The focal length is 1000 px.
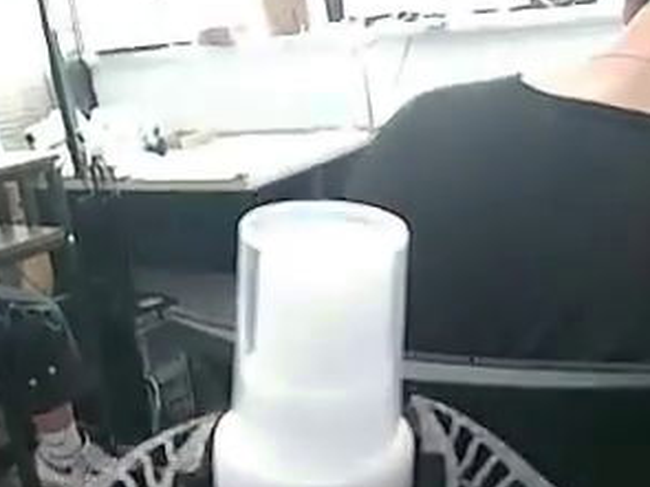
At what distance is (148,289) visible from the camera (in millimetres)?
2658

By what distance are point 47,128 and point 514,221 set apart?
7.257 ft

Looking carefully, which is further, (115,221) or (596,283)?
(115,221)

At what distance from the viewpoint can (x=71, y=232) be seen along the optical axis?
237.3cm

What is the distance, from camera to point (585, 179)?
64.6 centimetres

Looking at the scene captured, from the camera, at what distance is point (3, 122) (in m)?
3.09

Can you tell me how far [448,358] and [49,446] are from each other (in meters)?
1.79

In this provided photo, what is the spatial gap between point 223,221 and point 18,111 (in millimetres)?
1030

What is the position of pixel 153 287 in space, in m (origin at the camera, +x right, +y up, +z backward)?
(-0.452, -0.116, -2.647)

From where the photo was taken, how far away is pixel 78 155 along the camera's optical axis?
2486 millimetres

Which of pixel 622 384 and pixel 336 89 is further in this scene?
pixel 336 89

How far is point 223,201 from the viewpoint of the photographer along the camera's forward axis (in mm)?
2425

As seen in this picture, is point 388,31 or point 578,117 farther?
point 388,31

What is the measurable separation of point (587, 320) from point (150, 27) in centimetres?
259.9

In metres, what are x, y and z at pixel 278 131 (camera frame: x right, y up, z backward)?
(-0.128, 0.312, -2.780)

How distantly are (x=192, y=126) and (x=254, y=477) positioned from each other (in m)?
2.85

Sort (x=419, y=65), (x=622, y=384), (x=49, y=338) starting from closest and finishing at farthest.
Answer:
(x=622, y=384)
(x=49, y=338)
(x=419, y=65)

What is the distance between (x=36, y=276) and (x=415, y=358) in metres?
1.88

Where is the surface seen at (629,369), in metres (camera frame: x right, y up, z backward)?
(0.183, -0.076, -0.593)

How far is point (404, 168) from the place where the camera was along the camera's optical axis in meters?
0.73

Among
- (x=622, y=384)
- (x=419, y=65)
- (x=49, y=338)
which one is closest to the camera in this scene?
(x=622, y=384)

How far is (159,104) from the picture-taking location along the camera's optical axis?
9.975 feet

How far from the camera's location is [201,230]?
8.185 feet
